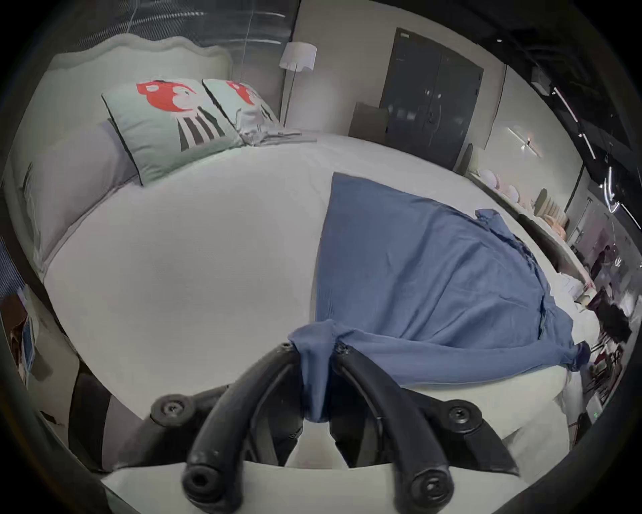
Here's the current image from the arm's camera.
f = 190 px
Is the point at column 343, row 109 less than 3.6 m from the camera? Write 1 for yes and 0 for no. 1
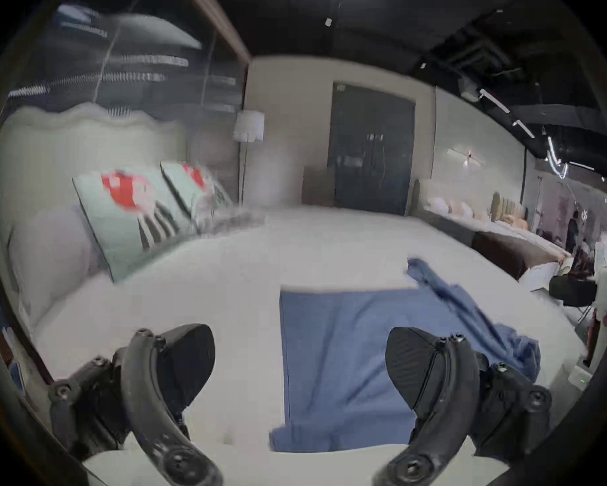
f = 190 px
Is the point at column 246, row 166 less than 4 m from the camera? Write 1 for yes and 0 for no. 1
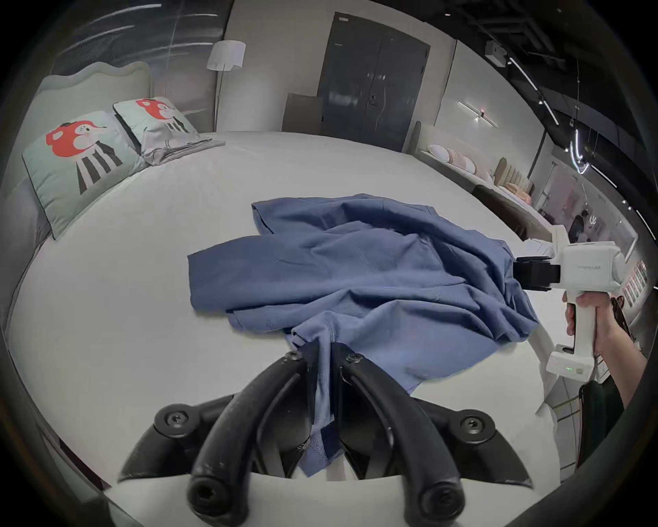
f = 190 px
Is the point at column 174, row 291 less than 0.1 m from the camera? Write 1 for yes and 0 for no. 0
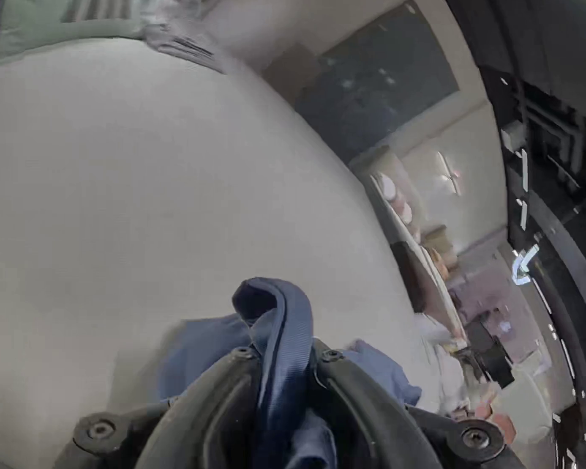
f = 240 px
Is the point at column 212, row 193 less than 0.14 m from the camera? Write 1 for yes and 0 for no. 0
